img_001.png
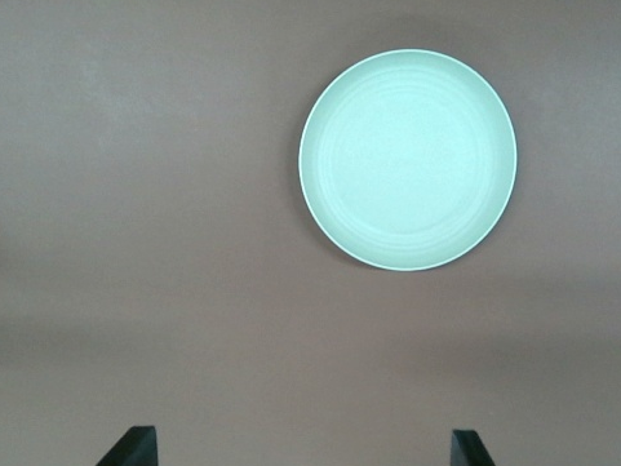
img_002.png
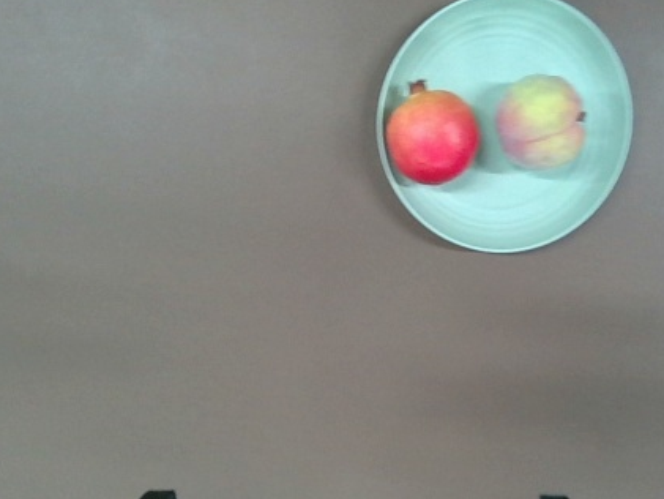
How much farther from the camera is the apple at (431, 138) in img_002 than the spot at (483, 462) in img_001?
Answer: 0.379m
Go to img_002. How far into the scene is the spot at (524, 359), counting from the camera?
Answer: 0.587m
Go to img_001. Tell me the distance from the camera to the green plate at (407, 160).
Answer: 0.534m
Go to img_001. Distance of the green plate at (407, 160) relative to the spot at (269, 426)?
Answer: 0.347m
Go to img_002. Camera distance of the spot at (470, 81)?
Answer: 0.547m
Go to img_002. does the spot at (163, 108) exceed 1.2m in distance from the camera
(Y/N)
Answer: N
